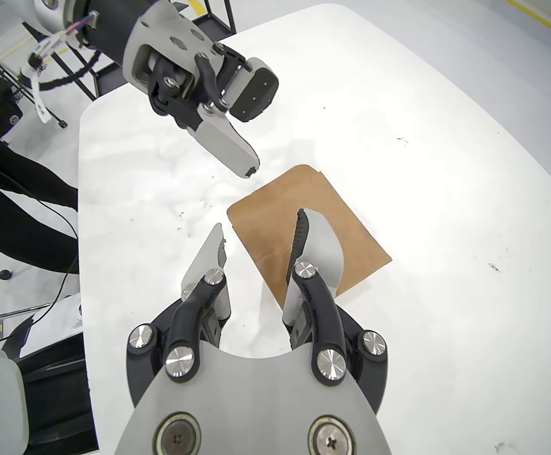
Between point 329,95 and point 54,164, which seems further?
point 54,164

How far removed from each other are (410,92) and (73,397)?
96.9cm

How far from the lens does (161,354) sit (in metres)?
0.07

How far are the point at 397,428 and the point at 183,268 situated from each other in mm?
257

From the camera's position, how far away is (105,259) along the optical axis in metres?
0.27

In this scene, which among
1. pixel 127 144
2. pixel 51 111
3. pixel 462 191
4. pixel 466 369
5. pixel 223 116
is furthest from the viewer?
pixel 51 111

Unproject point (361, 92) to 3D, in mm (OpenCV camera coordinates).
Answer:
(144, -195, 299)

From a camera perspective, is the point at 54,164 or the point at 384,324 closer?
the point at 384,324

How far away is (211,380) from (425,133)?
0.34 meters

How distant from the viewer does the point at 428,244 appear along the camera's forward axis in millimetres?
209

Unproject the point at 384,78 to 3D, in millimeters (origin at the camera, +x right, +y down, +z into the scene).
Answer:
(184, -222, 302)

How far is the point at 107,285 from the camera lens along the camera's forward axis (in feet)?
0.83

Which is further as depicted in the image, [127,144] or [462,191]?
[127,144]

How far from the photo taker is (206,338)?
0.07 m

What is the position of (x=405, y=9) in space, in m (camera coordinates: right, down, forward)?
(1.054, -1.591, 1.357)

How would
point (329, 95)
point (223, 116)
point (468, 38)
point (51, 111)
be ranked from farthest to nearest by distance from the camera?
point (51, 111) → point (468, 38) → point (329, 95) → point (223, 116)

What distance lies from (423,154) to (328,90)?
0.17m

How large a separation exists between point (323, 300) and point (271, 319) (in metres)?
0.15

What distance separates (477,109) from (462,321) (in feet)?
0.93

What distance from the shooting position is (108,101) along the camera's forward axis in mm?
398

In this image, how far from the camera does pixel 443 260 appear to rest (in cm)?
20.0

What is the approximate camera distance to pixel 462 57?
1.10 metres

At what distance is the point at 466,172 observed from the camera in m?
0.23
